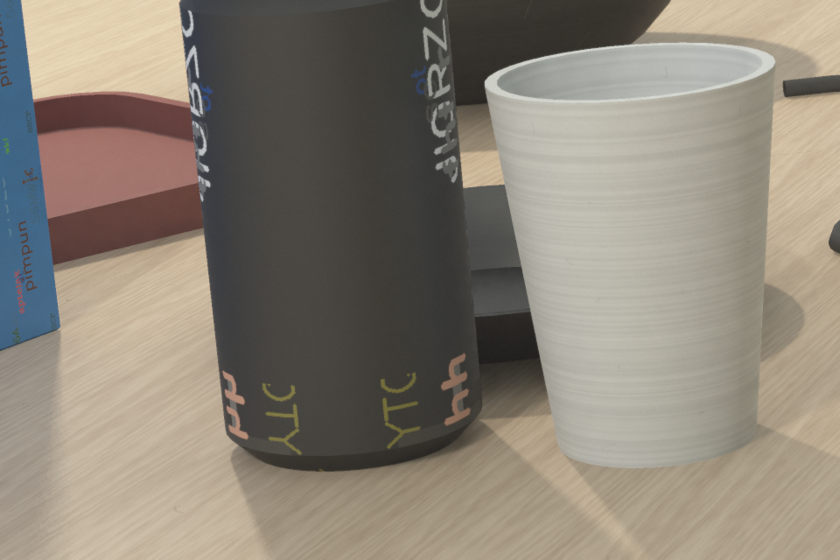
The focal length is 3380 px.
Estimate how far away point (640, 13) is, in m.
1.248
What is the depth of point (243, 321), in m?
0.831
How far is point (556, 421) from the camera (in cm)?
83.2
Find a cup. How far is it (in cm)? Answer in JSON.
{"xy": [642, 241], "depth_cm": 79.6}
